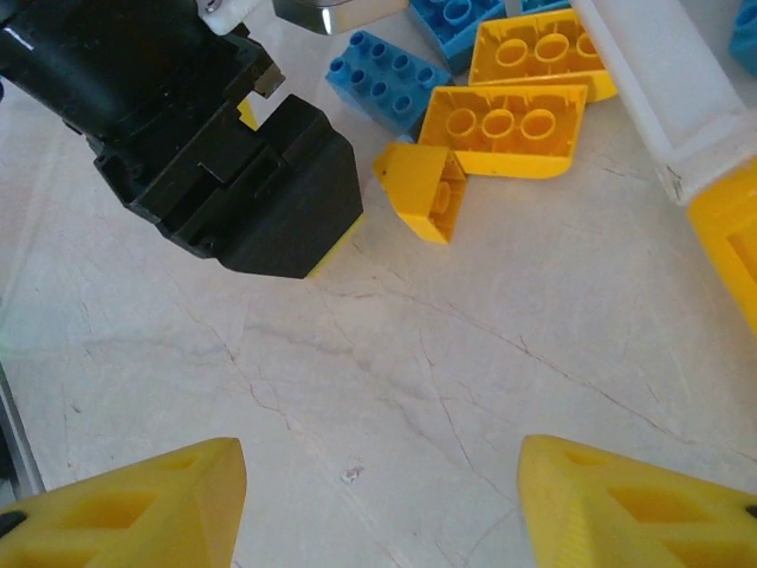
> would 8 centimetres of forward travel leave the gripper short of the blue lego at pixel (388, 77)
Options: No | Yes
Yes
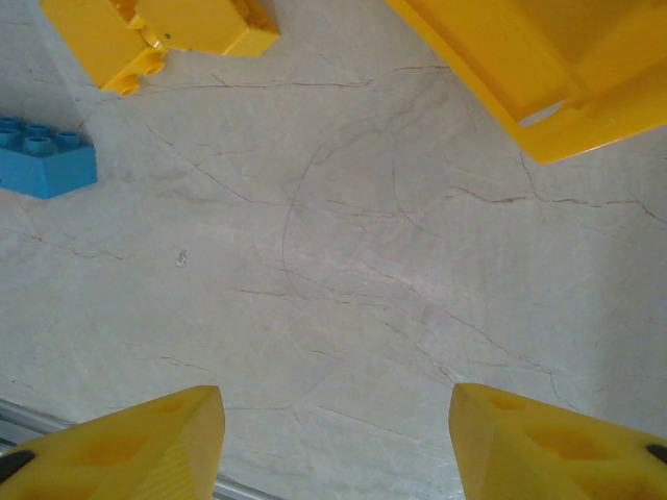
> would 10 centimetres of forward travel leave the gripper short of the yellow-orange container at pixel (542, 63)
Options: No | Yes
No
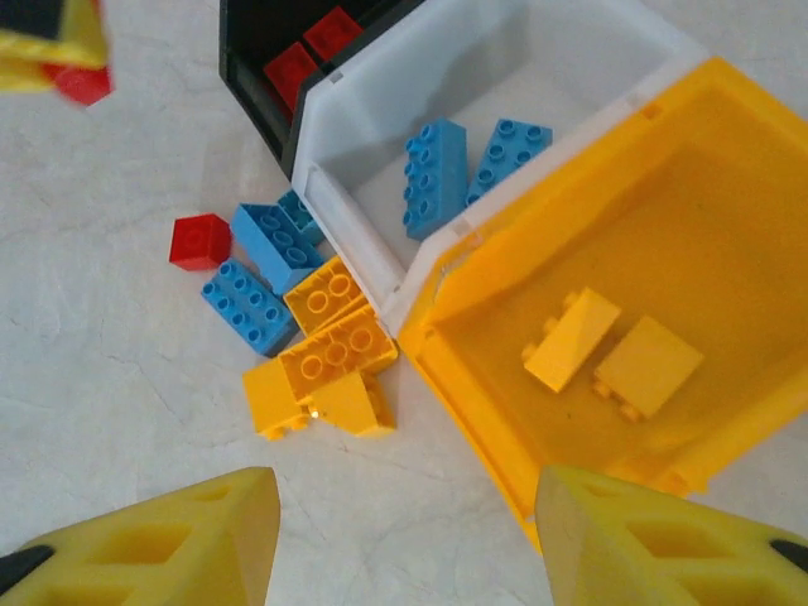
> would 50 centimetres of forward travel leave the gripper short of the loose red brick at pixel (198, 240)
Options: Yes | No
No
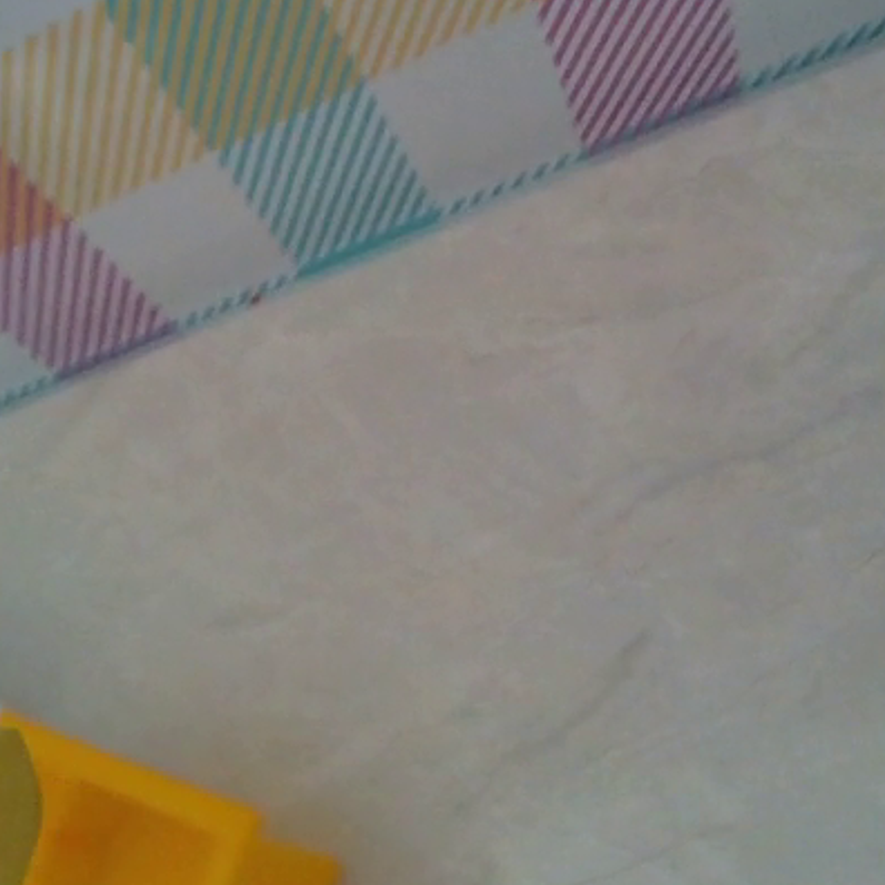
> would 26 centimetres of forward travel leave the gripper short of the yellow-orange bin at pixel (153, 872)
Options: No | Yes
No
